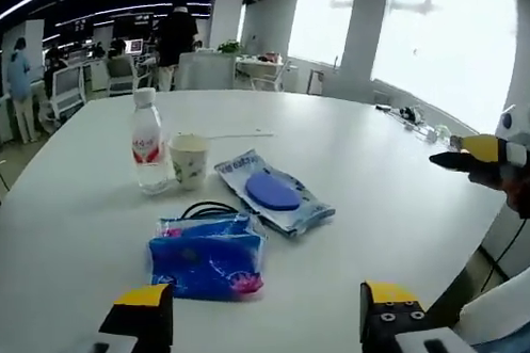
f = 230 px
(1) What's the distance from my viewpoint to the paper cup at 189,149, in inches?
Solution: approximately 14.5 inches
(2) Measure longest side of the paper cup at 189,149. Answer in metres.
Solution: approximately 0.097 metres
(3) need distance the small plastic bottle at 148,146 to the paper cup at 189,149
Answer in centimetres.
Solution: approximately 7.8 centimetres
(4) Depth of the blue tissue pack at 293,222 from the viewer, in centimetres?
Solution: approximately 33.6 centimetres
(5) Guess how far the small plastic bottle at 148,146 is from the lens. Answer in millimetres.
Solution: approximately 305 millimetres
